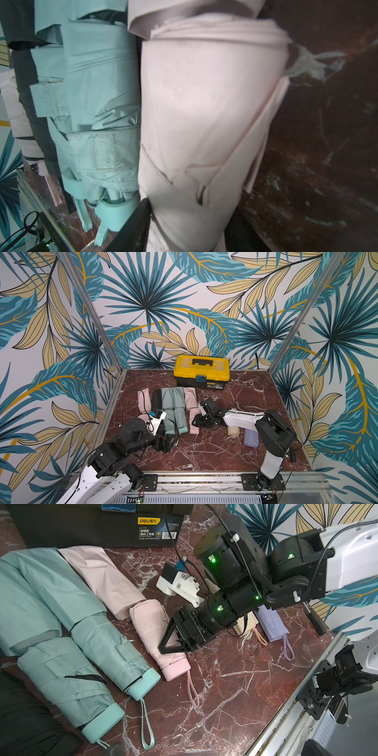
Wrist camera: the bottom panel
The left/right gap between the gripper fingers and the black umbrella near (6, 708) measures 10 inches to the left.
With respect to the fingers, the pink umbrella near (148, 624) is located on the left.
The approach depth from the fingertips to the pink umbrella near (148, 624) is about 10 inches.
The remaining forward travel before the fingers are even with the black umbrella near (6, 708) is 4 inches.
